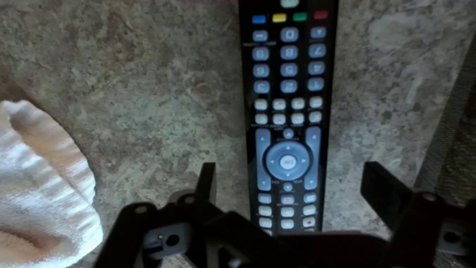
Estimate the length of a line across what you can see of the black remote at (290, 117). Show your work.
Actual size ≈ 4.4 cm
Endpoints: (248, 117), (329, 117)
Size in the image = 329 - 248 = 81 px
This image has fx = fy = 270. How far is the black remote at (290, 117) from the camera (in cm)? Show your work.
Depth = focal length × actual size / size in the image = 270 × 4.4 / 81 = 14.7 cm
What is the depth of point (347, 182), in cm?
19.2
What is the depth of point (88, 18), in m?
0.16
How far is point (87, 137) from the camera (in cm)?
18.5
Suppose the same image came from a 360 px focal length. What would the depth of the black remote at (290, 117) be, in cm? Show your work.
Depth = focal length × actual size / size in the image = 360 × 4.4 / 81 = 19.6 cm
